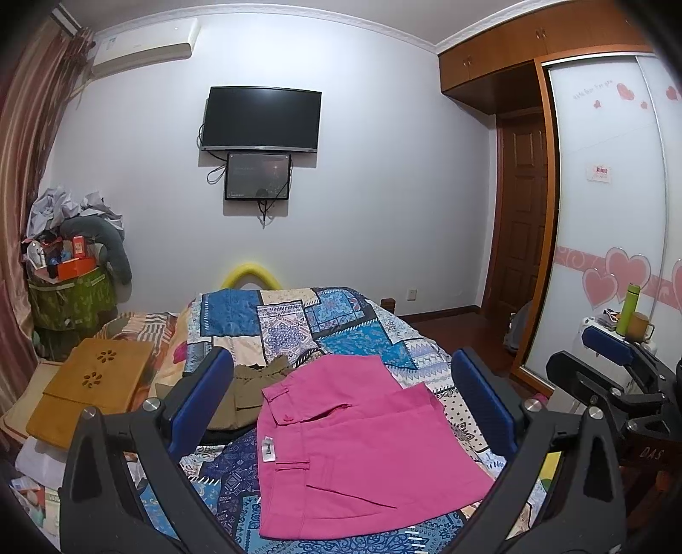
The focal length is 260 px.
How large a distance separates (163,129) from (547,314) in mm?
2595

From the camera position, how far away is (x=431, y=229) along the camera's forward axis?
205.6cm

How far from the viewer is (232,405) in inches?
19.17

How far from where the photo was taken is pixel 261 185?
1.460 meters

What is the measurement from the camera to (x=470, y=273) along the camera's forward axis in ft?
7.745

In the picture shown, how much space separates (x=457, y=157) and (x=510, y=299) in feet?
4.480

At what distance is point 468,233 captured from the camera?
2.219 metres

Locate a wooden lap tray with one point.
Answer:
(94,384)

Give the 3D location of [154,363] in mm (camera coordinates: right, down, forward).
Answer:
(-661, 314, 710)

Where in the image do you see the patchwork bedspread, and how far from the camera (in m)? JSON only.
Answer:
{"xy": [299, 315], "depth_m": 0.921}

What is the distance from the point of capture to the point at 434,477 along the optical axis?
10.14 inches

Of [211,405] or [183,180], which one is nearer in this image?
[211,405]

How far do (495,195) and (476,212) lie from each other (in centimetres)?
28.0

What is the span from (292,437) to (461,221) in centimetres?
226.9

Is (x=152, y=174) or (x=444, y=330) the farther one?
(x=444, y=330)

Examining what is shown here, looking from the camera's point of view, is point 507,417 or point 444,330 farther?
point 444,330

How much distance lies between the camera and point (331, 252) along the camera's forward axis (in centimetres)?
180.9

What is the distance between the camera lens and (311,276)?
1802 mm

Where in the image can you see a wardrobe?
(614,213)

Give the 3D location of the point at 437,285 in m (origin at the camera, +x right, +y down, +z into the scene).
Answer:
(0.850, 0.095, 2.238)
